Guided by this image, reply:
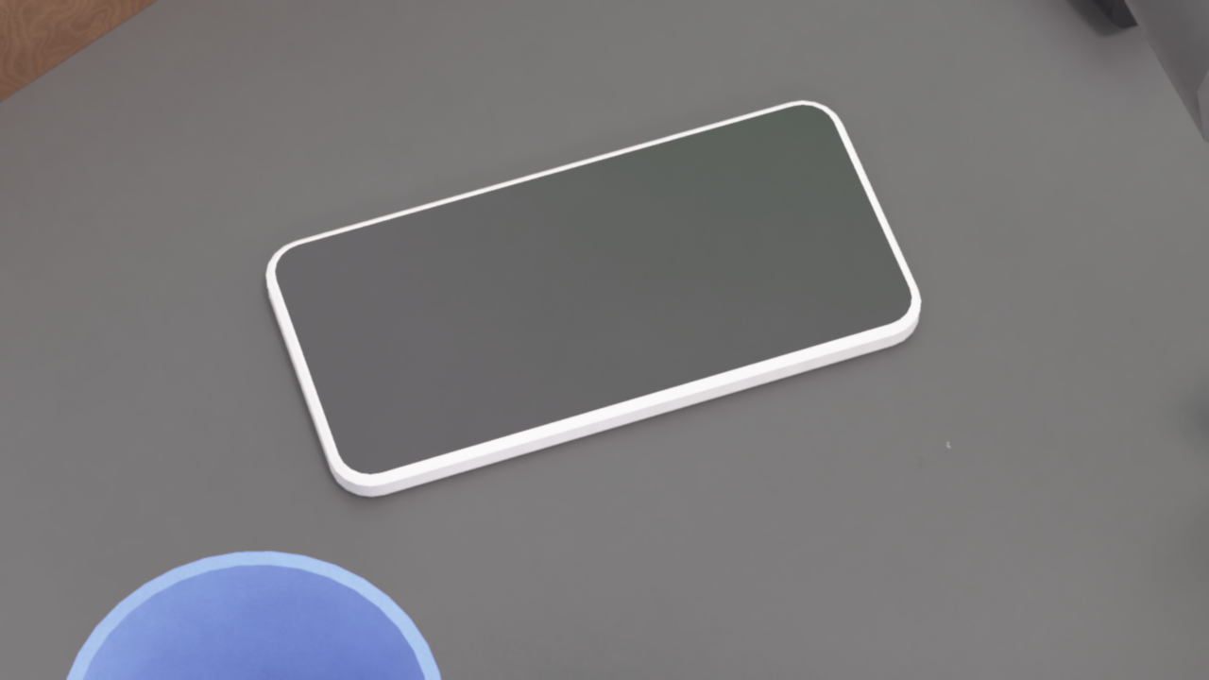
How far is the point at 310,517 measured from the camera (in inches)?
36.41

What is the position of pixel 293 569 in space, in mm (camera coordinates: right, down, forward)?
(-63, 46, 803)

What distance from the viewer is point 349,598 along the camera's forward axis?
80.3 centimetres

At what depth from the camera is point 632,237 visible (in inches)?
37.66

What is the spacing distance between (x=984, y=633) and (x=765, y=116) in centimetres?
14.6

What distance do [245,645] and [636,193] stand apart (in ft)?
0.620

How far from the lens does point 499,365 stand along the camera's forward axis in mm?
937

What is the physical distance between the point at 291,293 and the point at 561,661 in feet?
0.375

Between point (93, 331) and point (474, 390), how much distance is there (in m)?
0.095

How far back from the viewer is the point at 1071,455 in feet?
3.068

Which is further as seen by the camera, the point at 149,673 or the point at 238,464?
the point at 238,464

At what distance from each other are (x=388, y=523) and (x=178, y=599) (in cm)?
12.5

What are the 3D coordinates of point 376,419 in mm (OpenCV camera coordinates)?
(-53, 19, 929)

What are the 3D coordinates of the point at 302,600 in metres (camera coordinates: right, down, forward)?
(-0.062, 0.053, 0.811)

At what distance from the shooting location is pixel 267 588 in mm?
809

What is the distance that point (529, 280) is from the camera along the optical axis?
950mm

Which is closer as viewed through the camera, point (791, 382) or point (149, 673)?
point (149, 673)

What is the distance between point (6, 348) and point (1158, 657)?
0.923 ft

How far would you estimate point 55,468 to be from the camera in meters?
0.931

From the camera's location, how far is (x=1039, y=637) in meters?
0.910
